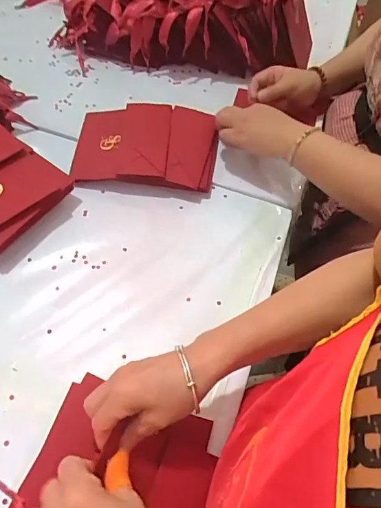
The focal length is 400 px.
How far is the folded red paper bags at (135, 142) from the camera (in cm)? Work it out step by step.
Edges: (77, 141), (216, 151)
Actual size ≈ 20.5 cm
Apparent size = √((216 − 77)² + (151 − 141)²) = 139 px
Distance = focal length × actual size ÷ apparent size = 400 × 20.5 ÷ 139 = 59.0 cm
